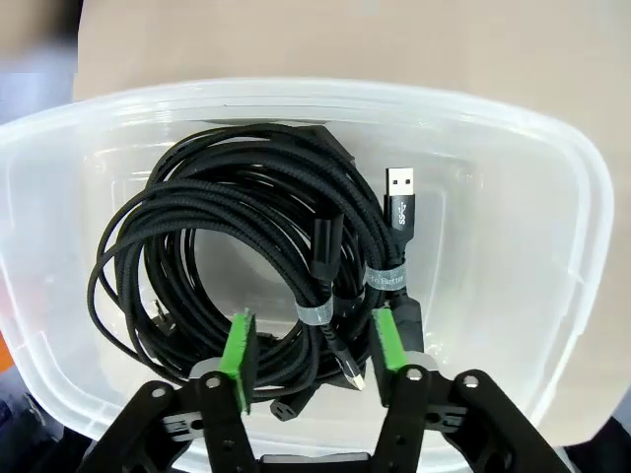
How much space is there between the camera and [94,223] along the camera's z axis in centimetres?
24.5

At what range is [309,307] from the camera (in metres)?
0.172

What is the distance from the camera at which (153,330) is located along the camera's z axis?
20.3 centimetres

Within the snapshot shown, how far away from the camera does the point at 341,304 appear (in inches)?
7.53

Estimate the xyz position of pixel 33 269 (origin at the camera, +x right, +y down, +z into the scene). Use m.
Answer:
(-0.195, 0.018, 0.193)

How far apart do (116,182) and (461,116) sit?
0.768 ft

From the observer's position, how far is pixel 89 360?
0.240m

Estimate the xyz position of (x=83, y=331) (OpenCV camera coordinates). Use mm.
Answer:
(-189, 73, 244)

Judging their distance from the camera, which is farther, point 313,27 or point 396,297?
point 313,27

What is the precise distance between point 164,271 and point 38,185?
0.108 m

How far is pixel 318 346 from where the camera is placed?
18.8cm

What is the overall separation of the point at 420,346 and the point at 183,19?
0.837 ft

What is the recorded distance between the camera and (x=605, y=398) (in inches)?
11.14

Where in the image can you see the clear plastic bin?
(552,227)

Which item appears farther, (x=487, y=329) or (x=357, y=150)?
(x=487, y=329)

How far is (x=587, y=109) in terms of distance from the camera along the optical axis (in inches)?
7.64

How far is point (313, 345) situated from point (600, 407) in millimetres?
378

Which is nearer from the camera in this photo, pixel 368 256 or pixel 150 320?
pixel 368 256
